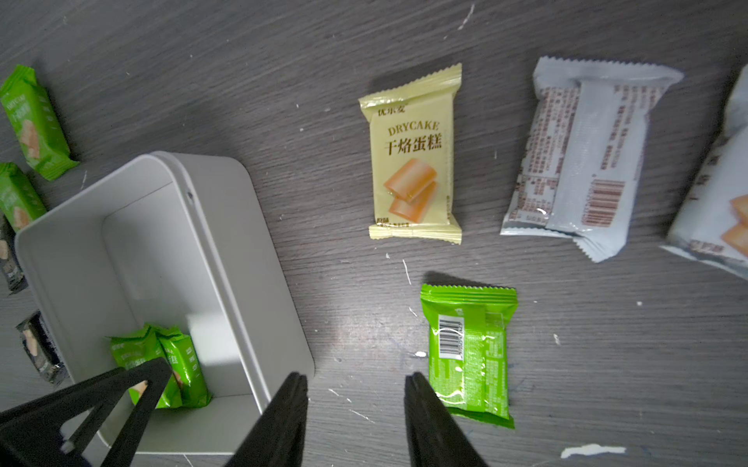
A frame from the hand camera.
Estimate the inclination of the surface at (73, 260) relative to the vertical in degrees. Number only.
5
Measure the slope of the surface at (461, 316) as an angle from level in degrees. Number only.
42
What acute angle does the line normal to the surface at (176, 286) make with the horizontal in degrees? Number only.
85
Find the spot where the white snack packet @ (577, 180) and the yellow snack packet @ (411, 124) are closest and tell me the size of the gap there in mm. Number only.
21
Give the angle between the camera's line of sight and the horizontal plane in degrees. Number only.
71
